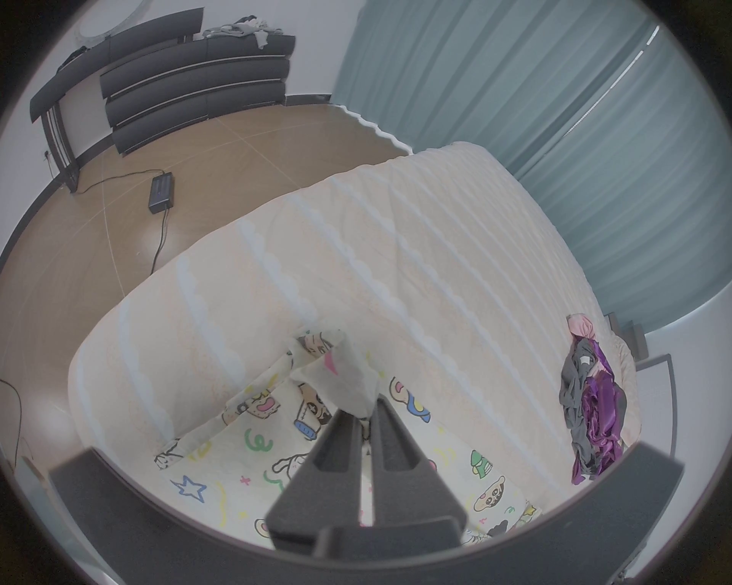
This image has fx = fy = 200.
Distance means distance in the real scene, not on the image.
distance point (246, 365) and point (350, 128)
168.9cm

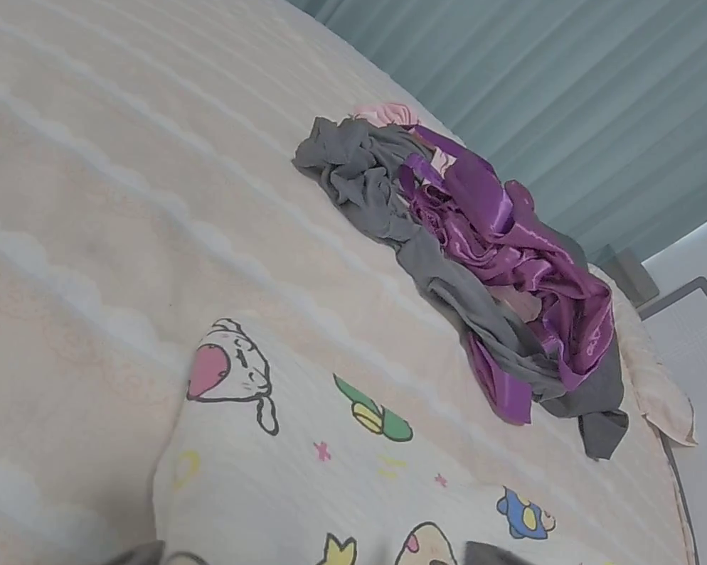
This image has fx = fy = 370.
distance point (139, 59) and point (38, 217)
22.2cm

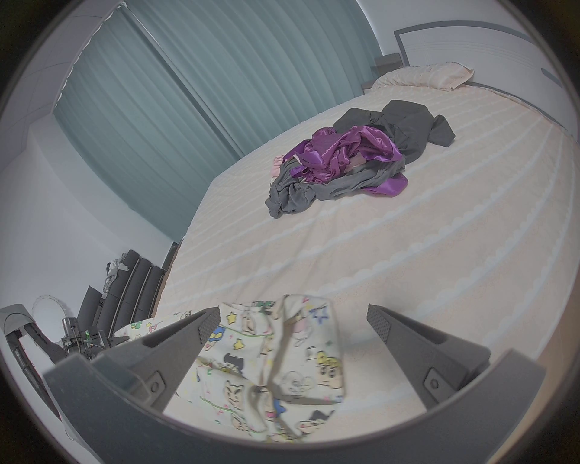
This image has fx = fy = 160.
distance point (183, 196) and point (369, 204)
196.0cm

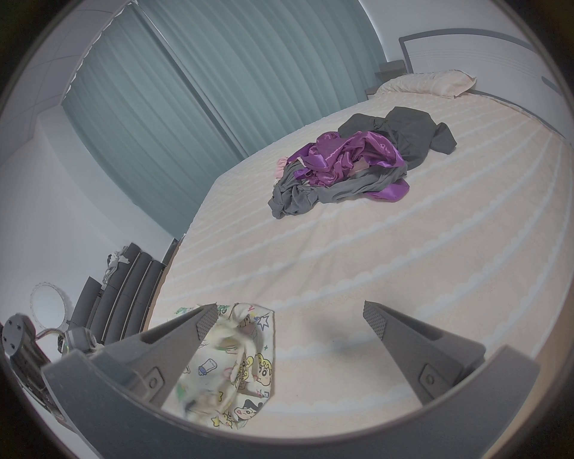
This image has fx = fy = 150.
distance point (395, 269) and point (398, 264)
0.9cm

